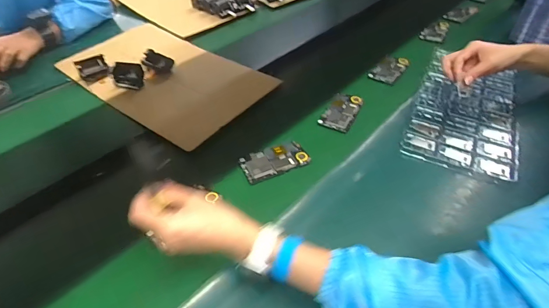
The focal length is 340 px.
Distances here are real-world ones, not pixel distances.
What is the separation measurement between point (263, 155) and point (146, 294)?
319 mm

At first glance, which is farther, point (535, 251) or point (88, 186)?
point (88, 186)

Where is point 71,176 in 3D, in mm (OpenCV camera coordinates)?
(-362, 41, 610)

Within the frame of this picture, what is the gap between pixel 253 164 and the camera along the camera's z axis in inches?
24.68

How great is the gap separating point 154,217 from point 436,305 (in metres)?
0.320

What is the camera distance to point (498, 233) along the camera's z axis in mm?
371

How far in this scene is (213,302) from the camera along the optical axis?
447mm

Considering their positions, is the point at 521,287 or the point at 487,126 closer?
the point at 521,287

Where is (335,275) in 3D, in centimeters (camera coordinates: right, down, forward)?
(6.7, 13.3, 37.6)

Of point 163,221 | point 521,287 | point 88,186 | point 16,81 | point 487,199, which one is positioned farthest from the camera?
point 16,81

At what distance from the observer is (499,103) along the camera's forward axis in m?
0.744

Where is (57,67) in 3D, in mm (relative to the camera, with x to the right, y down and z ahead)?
(-533, -213, 836)

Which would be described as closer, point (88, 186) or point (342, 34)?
point (88, 186)

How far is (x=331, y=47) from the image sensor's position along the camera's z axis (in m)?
1.107

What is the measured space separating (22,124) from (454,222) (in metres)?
0.906

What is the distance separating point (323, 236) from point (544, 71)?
1.964ft

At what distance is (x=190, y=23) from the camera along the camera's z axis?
105.5 centimetres

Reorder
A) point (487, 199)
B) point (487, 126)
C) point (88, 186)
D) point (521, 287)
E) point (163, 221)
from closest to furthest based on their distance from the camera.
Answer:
1. point (521, 287)
2. point (163, 221)
3. point (487, 199)
4. point (88, 186)
5. point (487, 126)

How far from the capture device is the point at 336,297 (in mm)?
374

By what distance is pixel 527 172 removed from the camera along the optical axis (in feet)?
1.886

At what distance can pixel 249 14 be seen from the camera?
3.553ft

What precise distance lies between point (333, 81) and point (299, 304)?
87.6 centimetres

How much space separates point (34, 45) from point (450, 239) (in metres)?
1.060
